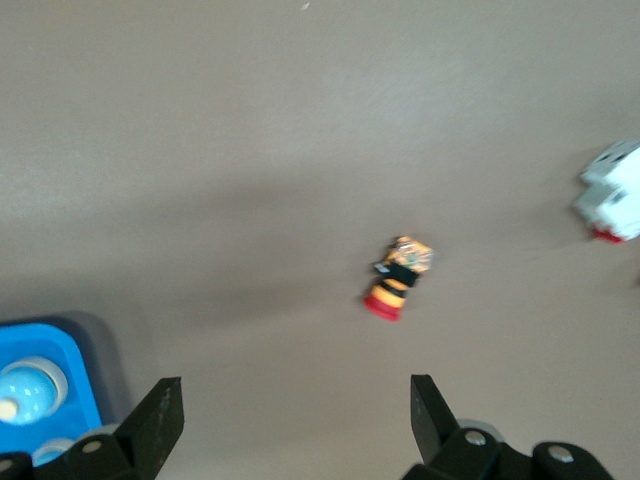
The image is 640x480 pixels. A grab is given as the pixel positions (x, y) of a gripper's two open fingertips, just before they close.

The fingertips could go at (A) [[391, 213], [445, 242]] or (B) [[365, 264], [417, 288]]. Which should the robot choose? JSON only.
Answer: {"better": "B", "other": "slips"}

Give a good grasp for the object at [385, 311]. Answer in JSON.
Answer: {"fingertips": [[366, 259], [420, 286]]}

